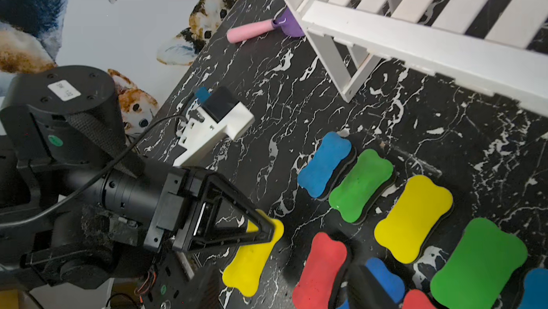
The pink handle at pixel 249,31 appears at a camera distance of 0.491m.
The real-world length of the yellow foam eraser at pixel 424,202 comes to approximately 0.068m.
